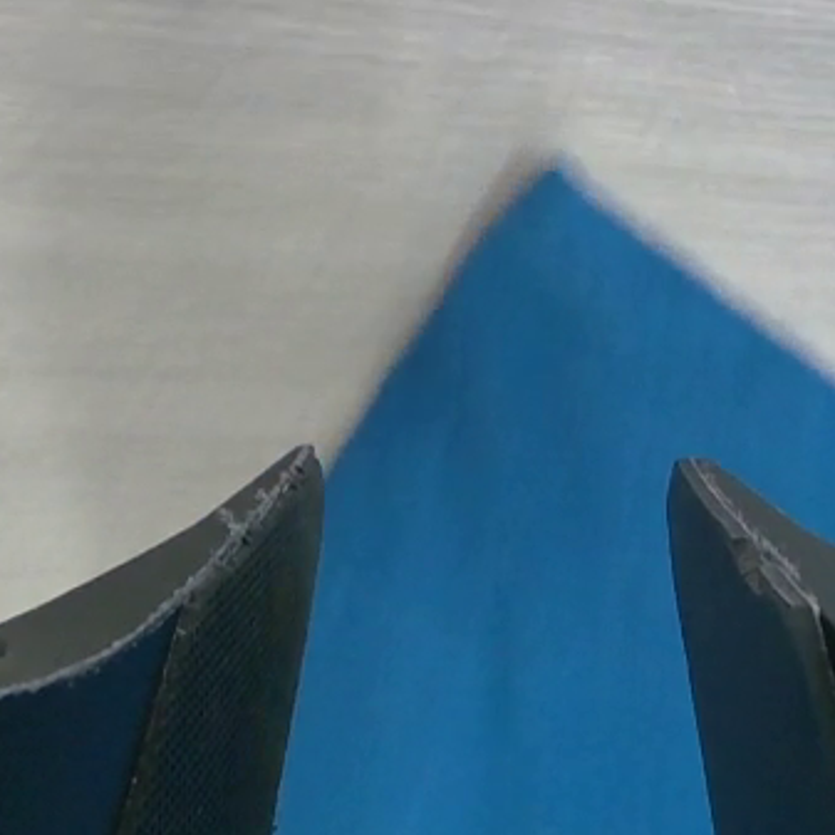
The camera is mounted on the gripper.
The gripper tips — how far from the blue cloth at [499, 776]?
Answer: ~10.6 centimetres
